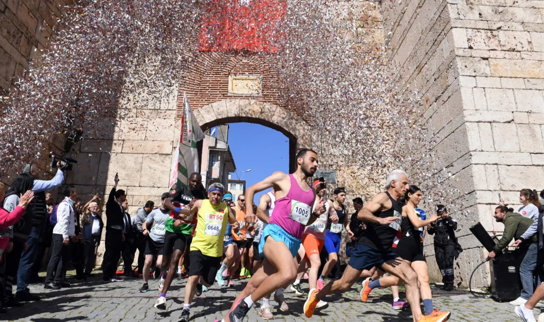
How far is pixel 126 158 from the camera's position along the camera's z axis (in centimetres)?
1040

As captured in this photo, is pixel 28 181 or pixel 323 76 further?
pixel 323 76

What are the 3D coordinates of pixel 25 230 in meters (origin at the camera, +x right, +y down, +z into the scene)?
(-2.92, 0.82, 4.52)

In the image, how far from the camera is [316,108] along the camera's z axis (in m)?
10.4

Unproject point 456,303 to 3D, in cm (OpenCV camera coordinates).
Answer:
(261, 201, 539)

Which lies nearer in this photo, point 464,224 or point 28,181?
point 28,181

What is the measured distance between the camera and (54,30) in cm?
953

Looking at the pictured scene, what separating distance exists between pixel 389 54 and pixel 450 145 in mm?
4436

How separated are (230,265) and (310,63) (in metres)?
6.06

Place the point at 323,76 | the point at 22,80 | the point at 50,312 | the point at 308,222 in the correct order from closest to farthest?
the point at 308,222 < the point at 50,312 < the point at 22,80 < the point at 323,76

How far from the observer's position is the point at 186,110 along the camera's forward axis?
30.6 feet

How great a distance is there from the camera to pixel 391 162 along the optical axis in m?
9.49

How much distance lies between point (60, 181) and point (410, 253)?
4594 mm

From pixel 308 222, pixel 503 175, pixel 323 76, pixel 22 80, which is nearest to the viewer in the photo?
pixel 308 222

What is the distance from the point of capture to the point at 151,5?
1011 cm

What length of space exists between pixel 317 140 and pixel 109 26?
20.0ft

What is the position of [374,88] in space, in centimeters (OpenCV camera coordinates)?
(274, -194, 1022)

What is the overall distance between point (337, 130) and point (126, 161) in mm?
5751

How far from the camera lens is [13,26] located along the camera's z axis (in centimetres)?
788

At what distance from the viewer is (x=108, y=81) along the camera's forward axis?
9977 mm

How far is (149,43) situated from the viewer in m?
10.5

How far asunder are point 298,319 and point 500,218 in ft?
12.8

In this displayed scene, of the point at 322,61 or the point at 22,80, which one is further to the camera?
the point at 322,61
